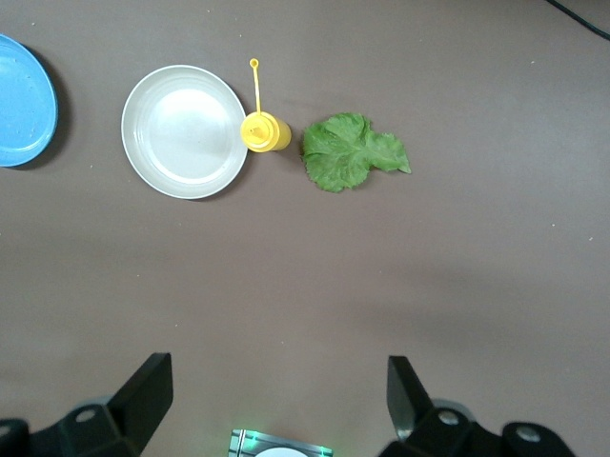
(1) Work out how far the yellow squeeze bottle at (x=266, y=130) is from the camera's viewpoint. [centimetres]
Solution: approx. 42.9 centimetres
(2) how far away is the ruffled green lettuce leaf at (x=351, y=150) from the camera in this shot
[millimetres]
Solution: approx. 564 millimetres
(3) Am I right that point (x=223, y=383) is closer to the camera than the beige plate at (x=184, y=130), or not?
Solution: no
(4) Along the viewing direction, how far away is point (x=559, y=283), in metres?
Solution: approx. 0.602 metres
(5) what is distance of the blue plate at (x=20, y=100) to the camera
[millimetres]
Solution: approx. 576 millimetres
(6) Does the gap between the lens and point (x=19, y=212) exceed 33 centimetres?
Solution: yes
